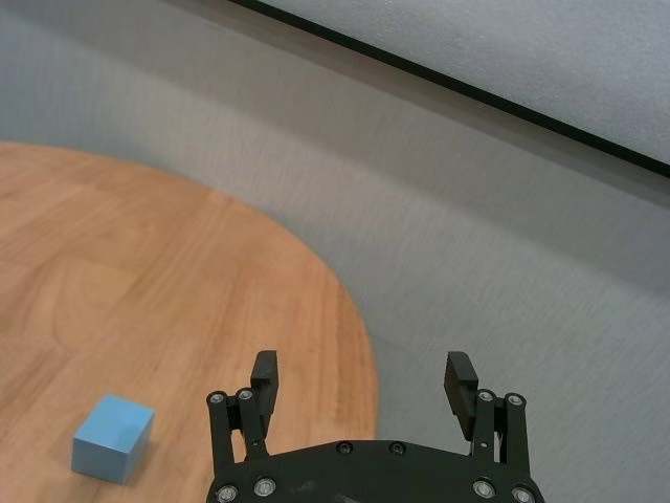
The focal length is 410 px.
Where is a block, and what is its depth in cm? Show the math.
Position in the image: (110, 442)
Endpoints: (79, 428), (143, 449)
Apparent span = √((143 - 79)² + (449 - 428)²) = 67 px
True span ≈ 3.7 cm
Distance from the camera = focal length · true span / apparent span = 410 · 3.7 / 67 = 22.6 cm
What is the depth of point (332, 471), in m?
0.105
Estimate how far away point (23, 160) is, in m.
0.487
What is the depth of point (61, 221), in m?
0.415
